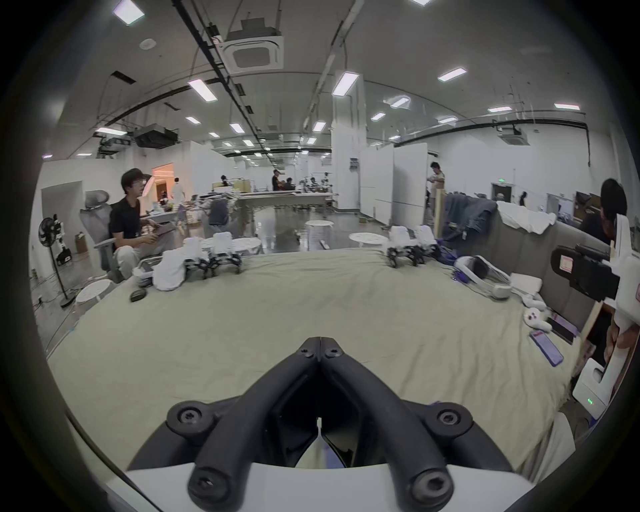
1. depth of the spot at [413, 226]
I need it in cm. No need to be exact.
The spot at [413, 226] sits 341 cm from the camera.
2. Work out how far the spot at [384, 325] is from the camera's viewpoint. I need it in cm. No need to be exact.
The distance between the lens and the spot at [384, 325] is 48 cm.
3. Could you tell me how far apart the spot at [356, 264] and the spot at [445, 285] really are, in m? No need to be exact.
As the crow flies, the spot at [356, 264] to the spot at [445, 285] is 0.42 m.
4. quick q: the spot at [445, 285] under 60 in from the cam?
yes
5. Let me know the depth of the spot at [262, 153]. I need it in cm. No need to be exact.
The spot at [262, 153] appears at a camera distance of 657 cm.
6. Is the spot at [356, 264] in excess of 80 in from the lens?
no
